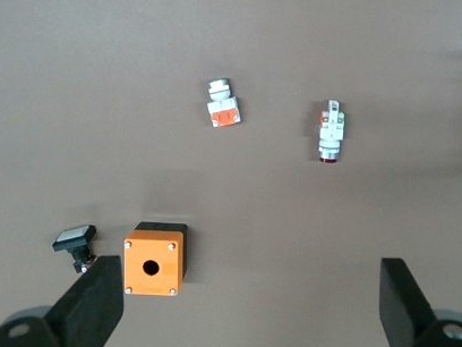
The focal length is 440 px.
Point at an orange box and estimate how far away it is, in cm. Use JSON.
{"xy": [155, 248], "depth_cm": 57.9}
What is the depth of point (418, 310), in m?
0.116
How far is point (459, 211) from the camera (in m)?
0.636
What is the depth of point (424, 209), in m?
0.635
